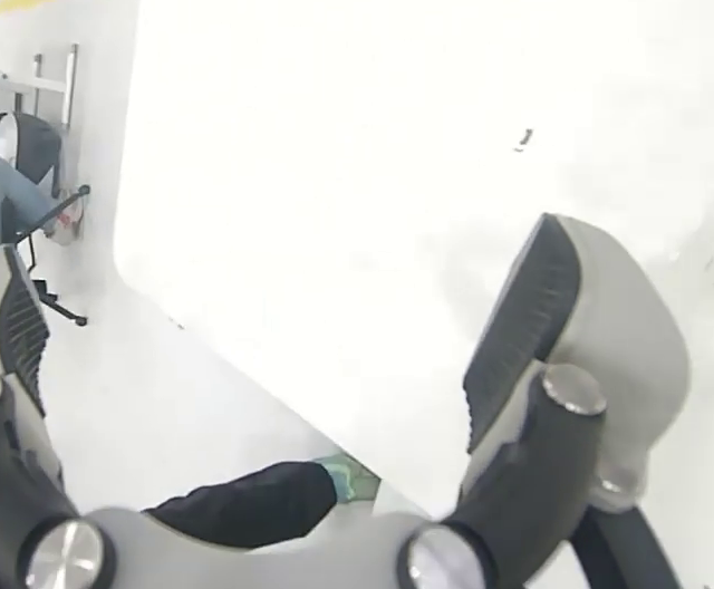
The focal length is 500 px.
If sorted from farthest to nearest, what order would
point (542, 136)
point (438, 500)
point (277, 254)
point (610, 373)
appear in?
point (277, 254), point (438, 500), point (542, 136), point (610, 373)

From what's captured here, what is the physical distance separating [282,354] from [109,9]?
2440 mm

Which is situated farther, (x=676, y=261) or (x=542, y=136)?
(x=542, y=136)

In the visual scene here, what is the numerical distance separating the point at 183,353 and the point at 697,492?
5.854 feet

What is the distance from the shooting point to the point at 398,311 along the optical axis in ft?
1.01

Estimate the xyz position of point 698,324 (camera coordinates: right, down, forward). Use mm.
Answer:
(124, 7, 220)

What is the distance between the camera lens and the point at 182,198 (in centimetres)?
45.7

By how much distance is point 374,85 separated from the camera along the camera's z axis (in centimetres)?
30.3

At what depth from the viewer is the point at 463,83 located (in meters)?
0.27

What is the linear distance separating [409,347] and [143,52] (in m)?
0.45

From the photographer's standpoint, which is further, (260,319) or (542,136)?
(260,319)

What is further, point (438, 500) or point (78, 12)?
point (78, 12)

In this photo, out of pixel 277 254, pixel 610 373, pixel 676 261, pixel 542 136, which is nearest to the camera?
pixel 610 373

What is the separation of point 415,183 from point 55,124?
10.061 feet

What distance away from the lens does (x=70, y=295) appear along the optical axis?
101.00 inches

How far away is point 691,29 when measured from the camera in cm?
20.7

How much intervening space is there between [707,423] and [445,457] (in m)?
0.12

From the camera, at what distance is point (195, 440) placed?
5.904ft

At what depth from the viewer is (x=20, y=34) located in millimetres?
2956

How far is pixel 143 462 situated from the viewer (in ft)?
6.81

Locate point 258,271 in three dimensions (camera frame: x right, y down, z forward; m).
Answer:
(-0.081, -0.020, 0.390)

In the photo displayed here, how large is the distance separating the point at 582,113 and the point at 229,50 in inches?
11.59

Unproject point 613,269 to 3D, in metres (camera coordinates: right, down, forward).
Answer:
(0.040, -0.005, 0.090)
